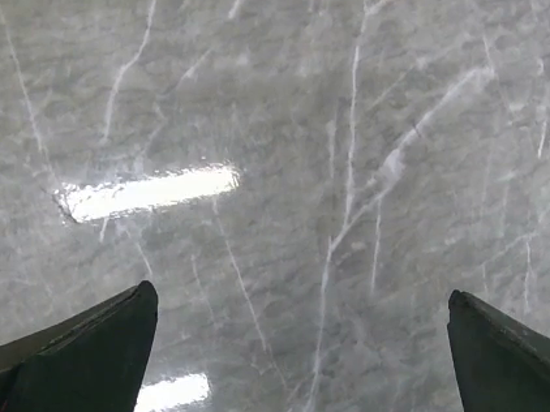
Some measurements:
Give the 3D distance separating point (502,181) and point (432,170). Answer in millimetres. about 49 mm
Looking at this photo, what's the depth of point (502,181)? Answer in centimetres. about 31.9 cm
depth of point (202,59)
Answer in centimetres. about 31.0 cm
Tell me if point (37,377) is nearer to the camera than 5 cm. no
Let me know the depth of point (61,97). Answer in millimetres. about 303 mm
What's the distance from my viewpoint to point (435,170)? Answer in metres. about 0.317 m
